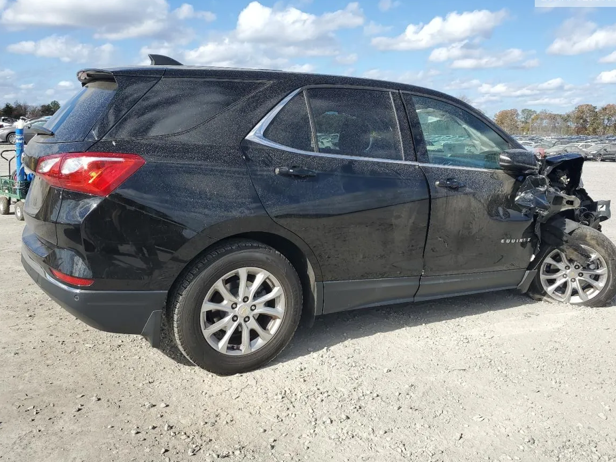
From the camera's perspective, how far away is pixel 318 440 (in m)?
2.79

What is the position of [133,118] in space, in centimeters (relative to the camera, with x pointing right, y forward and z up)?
(-100, 313, 64)

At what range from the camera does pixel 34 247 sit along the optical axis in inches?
131

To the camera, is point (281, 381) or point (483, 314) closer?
point (281, 381)

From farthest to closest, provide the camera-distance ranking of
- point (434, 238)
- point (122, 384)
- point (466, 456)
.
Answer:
point (434, 238) → point (122, 384) → point (466, 456)

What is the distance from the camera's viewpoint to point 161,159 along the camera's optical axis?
10.1 feet

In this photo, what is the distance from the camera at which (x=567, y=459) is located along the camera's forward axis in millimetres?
2654

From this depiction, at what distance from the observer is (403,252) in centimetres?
390

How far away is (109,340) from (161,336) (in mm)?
395

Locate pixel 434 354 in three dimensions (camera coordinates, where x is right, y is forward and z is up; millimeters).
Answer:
(893, 3800, -874)

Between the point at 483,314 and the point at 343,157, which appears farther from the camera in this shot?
the point at 483,314

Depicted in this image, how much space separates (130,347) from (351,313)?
179 centimetres

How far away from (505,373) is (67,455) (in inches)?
104

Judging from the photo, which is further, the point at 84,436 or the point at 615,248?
the point at 615,248

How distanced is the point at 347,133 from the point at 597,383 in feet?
7.59

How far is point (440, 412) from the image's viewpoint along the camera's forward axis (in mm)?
3063

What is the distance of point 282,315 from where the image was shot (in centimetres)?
349

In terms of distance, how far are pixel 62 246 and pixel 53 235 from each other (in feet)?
0.31

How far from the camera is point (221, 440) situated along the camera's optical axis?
2.77 metres

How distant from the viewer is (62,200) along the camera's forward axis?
9.84 feet

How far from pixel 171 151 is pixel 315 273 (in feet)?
4.03

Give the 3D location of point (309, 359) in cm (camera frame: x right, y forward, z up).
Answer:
(1, 367, -88)

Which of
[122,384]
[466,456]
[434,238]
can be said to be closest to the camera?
[466,456]
